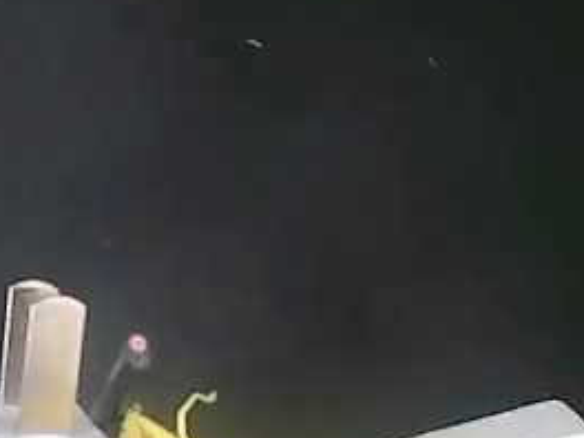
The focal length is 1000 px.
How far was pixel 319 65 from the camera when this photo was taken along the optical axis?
0.193m

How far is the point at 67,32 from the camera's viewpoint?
0.183 m

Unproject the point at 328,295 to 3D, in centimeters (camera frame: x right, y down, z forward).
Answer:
(0.7, 1.5, 20.2)

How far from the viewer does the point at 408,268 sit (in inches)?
8.02

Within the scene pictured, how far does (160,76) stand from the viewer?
188 mm

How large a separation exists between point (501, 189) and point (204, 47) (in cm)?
6.3

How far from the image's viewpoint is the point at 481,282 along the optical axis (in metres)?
0.207

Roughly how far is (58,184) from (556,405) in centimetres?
10.9

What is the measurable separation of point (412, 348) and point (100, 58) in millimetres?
84

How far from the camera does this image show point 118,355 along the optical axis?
196 millimetres

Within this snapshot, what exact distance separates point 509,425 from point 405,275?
0.121 feet

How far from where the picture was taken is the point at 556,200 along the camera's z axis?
0.206 meters

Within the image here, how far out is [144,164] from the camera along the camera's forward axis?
190mm

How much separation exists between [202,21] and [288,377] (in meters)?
0.072

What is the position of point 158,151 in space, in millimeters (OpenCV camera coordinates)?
(-25, -13, 190)

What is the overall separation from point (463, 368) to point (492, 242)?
0.086ft

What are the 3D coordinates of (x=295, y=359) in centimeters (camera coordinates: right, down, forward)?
(0.1, 2.8, 20.4)

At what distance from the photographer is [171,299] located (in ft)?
0.644
